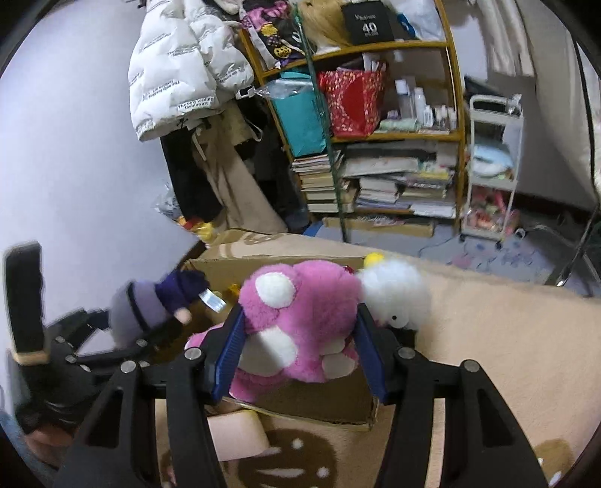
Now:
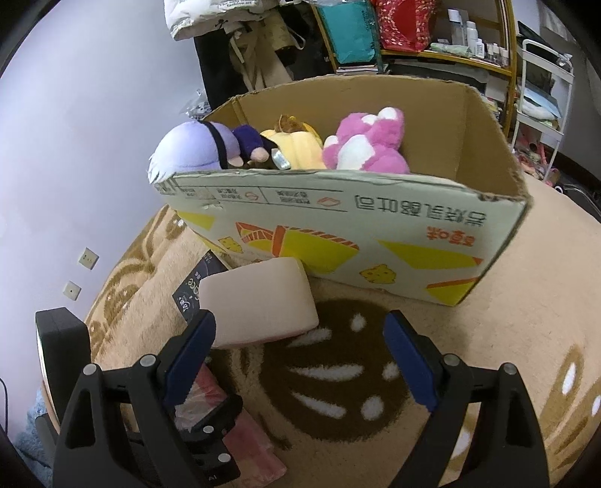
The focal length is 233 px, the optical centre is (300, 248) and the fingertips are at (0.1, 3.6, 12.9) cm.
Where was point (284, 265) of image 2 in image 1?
[241, 418]
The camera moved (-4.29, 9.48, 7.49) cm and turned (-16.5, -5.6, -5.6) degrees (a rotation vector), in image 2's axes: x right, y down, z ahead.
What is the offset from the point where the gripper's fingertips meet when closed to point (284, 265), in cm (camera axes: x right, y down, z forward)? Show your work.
Same point in image 1: (241, 418)
Lens distortion: too large to triangulate
Estimated depth: about 15.2 cm
Right of the camera = (x - centre x) * depth / focal length = (284 - 300) * 15.2 / 233 = -1.0 cm
Down from the camera = (y - centre y) * depth / focal length = (265 - 248) * 15.2 / 233 = 1.1 cm
Offset = (right, down, depth) - fingertips = (-1.0, 1.1, 15.2) - (0.1, 3.6, 12.9) = (-1.1, -2.5, 2.3) cm
Would closing now pinch that exact spot? no
